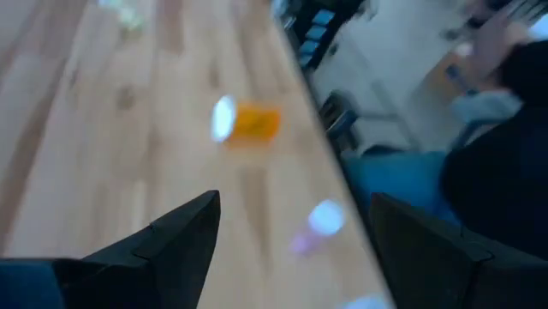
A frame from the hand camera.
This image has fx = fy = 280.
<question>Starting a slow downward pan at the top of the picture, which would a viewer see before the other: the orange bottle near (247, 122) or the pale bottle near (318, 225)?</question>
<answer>the orange bottle</answer>
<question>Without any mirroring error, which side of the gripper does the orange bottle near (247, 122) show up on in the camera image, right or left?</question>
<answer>left</answer>
